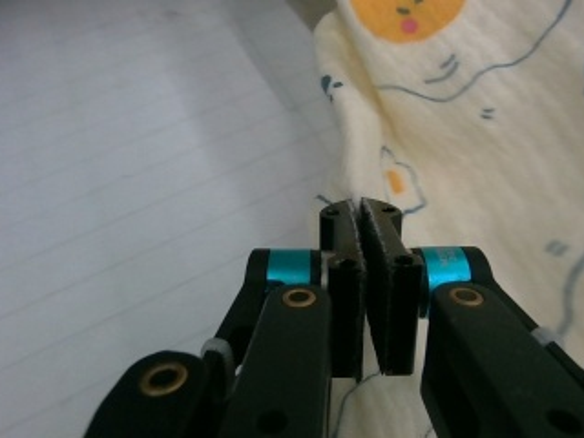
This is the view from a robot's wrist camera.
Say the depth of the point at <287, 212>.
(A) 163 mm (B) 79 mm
(A) 163 mm

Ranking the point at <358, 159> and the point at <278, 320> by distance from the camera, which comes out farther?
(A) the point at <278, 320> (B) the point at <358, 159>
(B) the point at <358, 159>

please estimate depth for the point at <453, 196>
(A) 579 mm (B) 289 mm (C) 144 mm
(C) 144 mm

